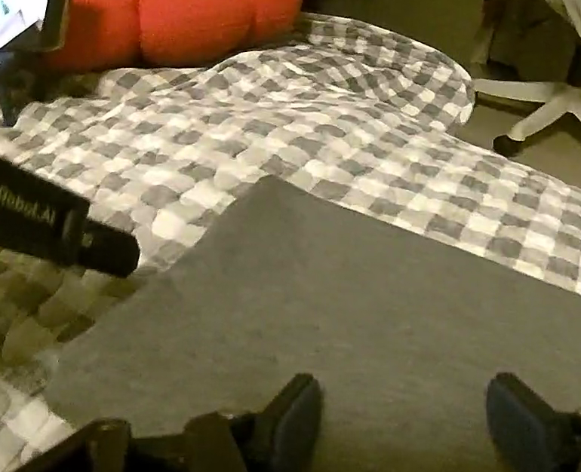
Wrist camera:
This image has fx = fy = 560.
**Distance of pixel [504, 239] from the lens?
1: 29 cm 2: 17 cm**
1

**Out of pixel [281, 313] and pixel [515, 113], which one is the farther away?
1: pixel [515, 113] 2: pixel [281, 313]**
1

**I'm wondering how far pixel [122, 77] is from pixel [433, 346].
1: 11 cm 2: 6 cm 3: 37 cm 4: 21 cm**
3

